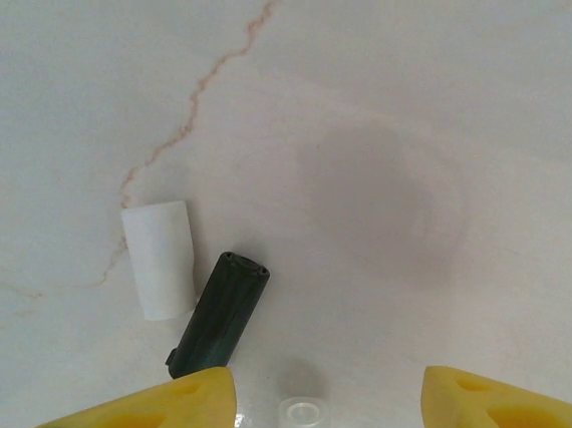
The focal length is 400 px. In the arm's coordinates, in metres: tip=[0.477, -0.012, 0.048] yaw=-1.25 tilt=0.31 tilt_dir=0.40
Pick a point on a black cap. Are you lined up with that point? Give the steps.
Black cap: at (221, 314)
Where the gripper would land: (330, 343)
Error right in the image ≈ -0.029 m
Error up in the image ≈ 0.014 m
Image right, in the arm's axes = (cos(yaw), sin(yaw)) = (cos(-1.25), sin(-1.25)) = (0.315, -0.949)
Image up, in the arm's axes = (-sin(yaw), cos(yaw)) = (0.949, 0.315)
Move = error right · image right + error up · image up = -0.029 · (0.315, -0.949) + 0.014 · (0.949, 0.315) = (0.004, 0.032) m
New position = tip + move = (0.477, -0.012) + (0.004, 0.032) = (0.481, 0.020) m
Distance to move = √(0.004² + 0.032²) = 0.032 m
Lined up (within 0.02 m)? 0.032 ≥ 0.02, so no
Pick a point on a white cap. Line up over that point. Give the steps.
White cap: at (158, 258)
Where the gripper would land: (330, 343)
Error right in the image ≈ -0.045 m
Error up in the image ≈ 0.029 m
Image right, in the arm's axes = (cos(yaw), sin(yaw)) = (cos(-1.25), sin(-1.25)) = (0.315, -0.949)
Image up, in the arm's axes = (-sin(yaw), cos(yaw)) = (0.949, 0.315)
Move = error right · image right + error up · image up = -0.045 · (0.315, -0.949) + 0.029 · (0.949, 0.315) = (0.013, 0.052) m
New position = tip + move = (0.477, -0.012) + (0.013, 0.052) = (0.490, 0.040) m
Distance to move = √(0.013² + 0.052²) = 0.054 m
Lined up already (within 0.02 m)? 0.054 ≥ 0.02, so no
